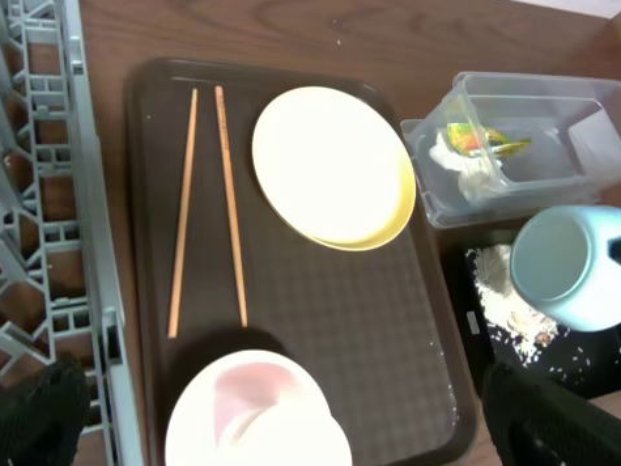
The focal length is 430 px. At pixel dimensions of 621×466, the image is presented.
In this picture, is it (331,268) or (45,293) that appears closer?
(45,293)

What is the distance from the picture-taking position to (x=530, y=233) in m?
0.42

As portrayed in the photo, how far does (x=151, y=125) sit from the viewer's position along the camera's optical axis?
38.6 centimetres

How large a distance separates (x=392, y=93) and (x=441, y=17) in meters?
0.21

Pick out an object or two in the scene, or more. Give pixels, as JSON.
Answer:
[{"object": "white-pink bowl", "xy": [252, 410]}]

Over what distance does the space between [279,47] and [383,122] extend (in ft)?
0.49

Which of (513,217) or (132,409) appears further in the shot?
(513,217)

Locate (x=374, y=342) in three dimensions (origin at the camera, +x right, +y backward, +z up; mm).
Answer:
(59, -404, -103)

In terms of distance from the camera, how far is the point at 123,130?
374mm

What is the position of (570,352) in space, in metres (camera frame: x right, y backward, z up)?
(0.299, -0.506, -0.138)

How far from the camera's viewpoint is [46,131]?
34.3cm

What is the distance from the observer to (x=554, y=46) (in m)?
0.77

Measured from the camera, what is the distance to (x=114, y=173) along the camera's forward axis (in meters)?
0.36

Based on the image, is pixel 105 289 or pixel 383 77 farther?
pixel 383 77

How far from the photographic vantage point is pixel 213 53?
0.45 meters

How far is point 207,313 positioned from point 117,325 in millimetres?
117

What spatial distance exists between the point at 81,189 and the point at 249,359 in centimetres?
16.6

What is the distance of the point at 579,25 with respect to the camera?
0.83 m
